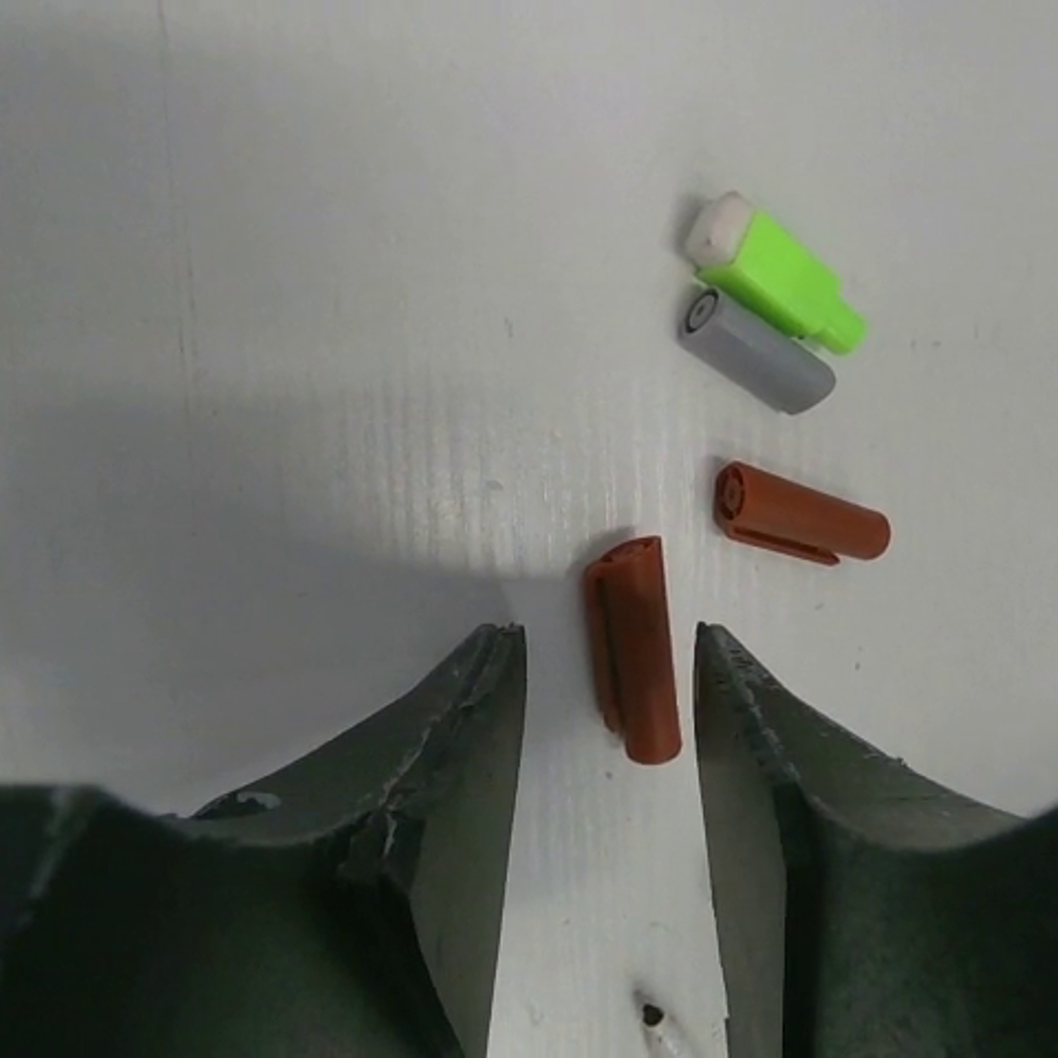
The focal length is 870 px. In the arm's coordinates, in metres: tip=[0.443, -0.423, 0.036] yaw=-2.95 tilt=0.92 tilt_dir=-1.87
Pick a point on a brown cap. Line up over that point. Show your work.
Brown cap: pixel (770, 512)
Where the gripper would land: (590, 636)
Offset right in the image ≈ 0.035 m
Offset up in the image ≈ 0.021 m
Image right, in the arm's axes = (cos(yaw), sin(yaw)) = (cos(-2.95), sin(-2.95)) = (-0.982, -0.190)
Image up, in the arm's axes = (-sin(yaw), cos(yaw)) = (0.190, -0.982)
Move = offset right × image right + offset up × image up = 0.035 × (-0.982, -0.190) + 0.021 × (0.190, -0.982) = (-0.030, -0.027) m
New position = tip + move = (0.443, -0.423) + (-0.030, -0.027) = (0.413, -0.450) m
Length of the move = √((-0.030)² + (-0.027)²) = 0.040 m
Already lined up (within 0.02 m)? 0.040 ≥ 0.02, so no
